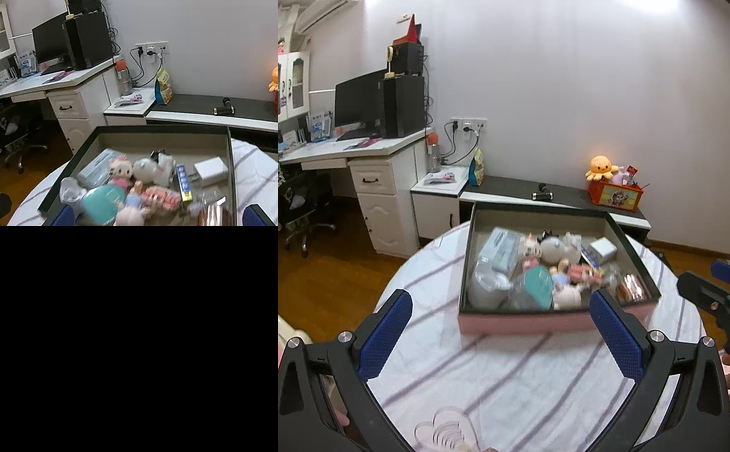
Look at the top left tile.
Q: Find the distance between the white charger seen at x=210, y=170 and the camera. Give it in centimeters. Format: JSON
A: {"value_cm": 30.0}
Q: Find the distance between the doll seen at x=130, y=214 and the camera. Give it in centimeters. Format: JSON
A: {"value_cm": 23.9}
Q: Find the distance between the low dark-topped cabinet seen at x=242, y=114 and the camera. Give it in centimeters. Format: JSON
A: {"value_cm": 104.5}
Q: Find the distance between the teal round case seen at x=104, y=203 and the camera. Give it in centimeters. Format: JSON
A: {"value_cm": 25.4}
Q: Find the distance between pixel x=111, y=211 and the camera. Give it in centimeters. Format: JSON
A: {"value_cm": 24.9}
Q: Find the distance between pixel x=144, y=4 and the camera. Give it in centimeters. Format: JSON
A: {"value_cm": 124.6}
